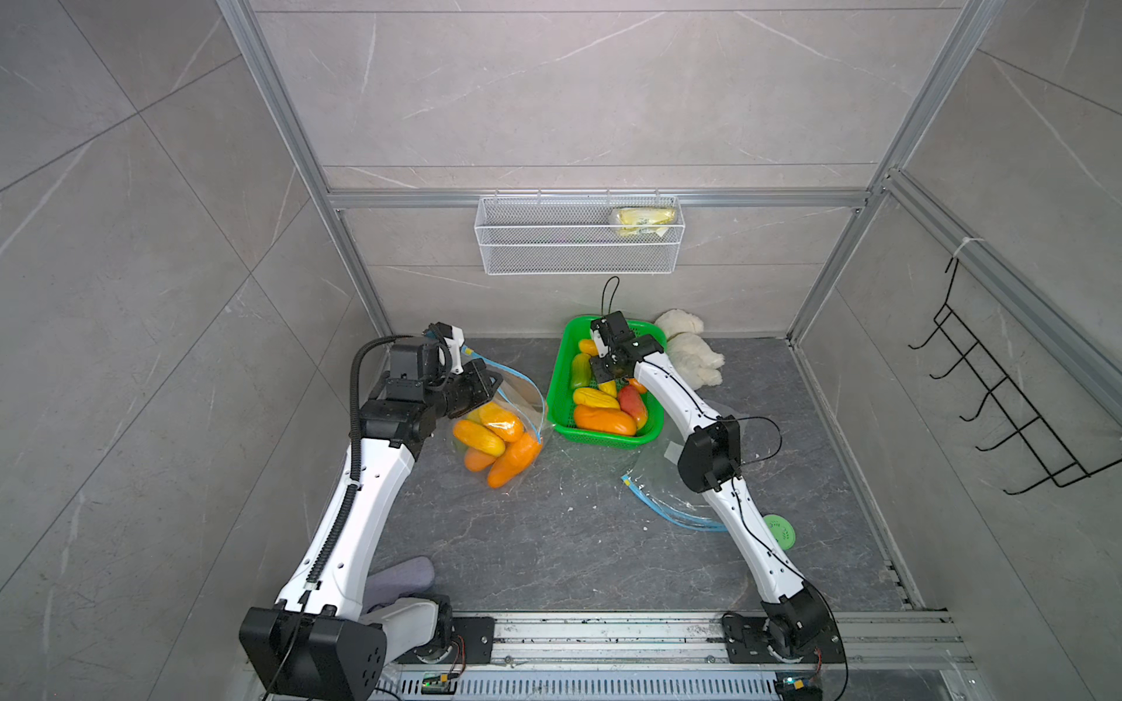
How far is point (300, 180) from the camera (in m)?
0.88
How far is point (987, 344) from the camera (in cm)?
71.1
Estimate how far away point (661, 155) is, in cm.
87.3
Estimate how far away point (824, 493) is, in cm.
93.6
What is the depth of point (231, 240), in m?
0.70
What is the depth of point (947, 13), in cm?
70.7
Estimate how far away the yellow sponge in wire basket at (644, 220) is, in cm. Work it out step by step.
Edges: (615, 220), (672, 220)
Actual size: about 11.6 cm
Size in the image = 672 - 615 = 57 px
Focal length: about 430 px
Depth = focal length * actual size / size in the image = 430 * 11.6 / 57 = 87.5 cm
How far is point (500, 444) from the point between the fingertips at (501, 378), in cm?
18.6
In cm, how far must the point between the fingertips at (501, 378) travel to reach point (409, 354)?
23.0
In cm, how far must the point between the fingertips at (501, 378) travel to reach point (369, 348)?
23.1
